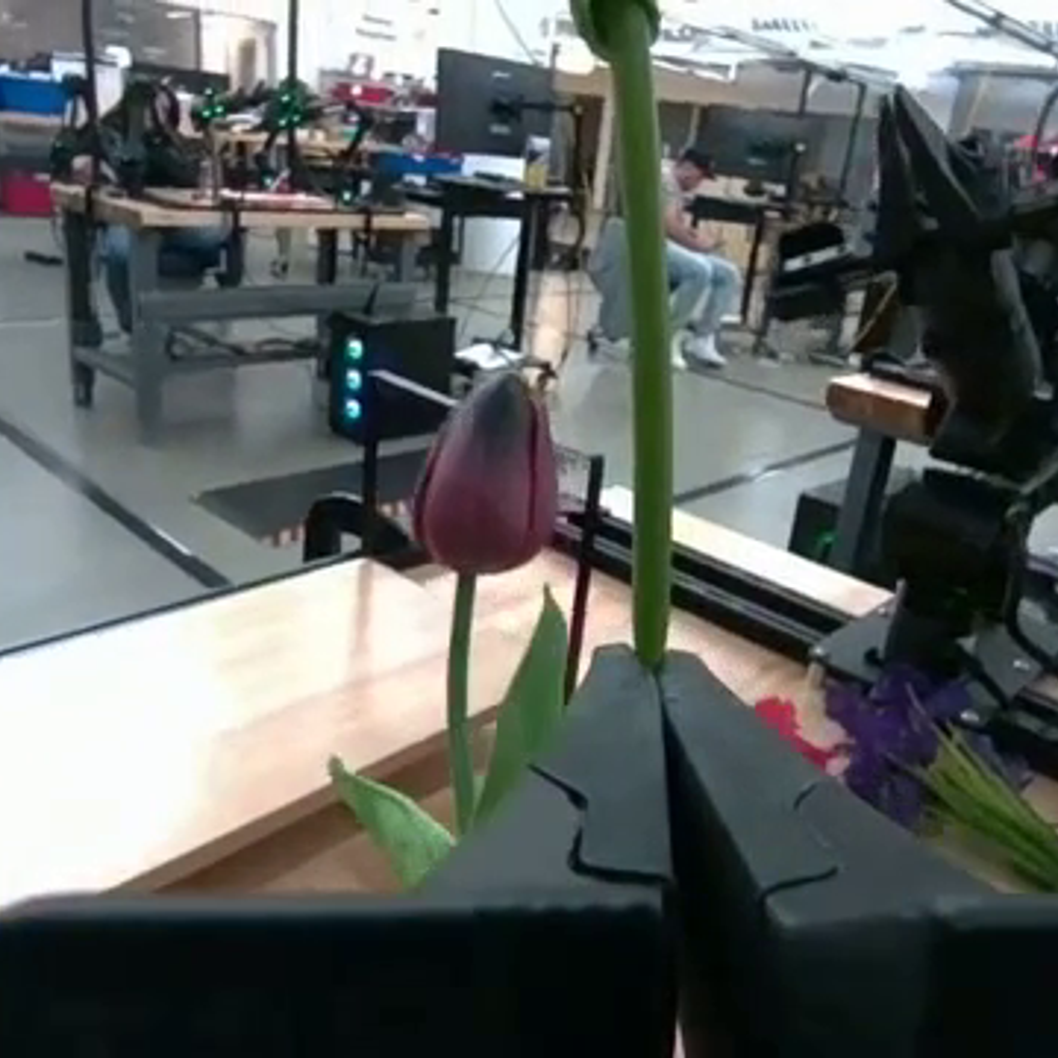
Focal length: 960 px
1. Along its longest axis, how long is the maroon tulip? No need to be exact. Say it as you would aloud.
Five centimetres.
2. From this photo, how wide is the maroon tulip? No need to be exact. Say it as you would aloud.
Three centimetres.
